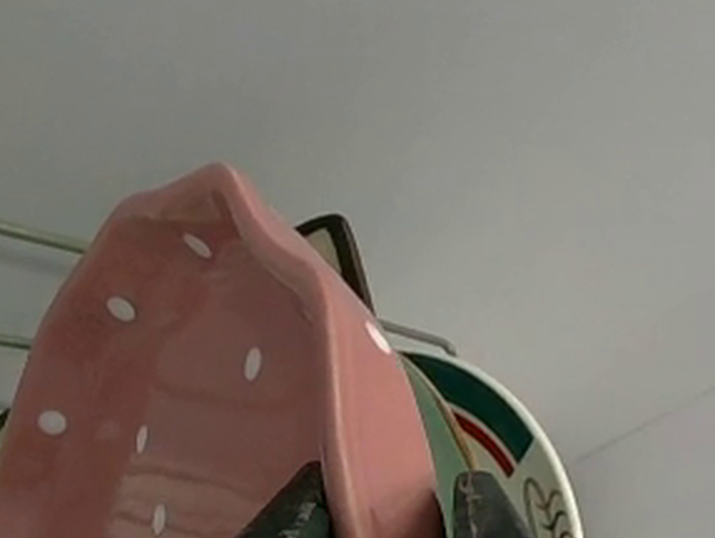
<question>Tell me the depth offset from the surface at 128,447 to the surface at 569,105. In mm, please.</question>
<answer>approx. 138 mm</answer>
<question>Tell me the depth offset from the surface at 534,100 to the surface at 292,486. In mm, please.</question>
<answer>approx. -241 mm</answer>
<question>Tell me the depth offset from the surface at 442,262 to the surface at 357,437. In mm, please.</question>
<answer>approx. -321 mm</answer>
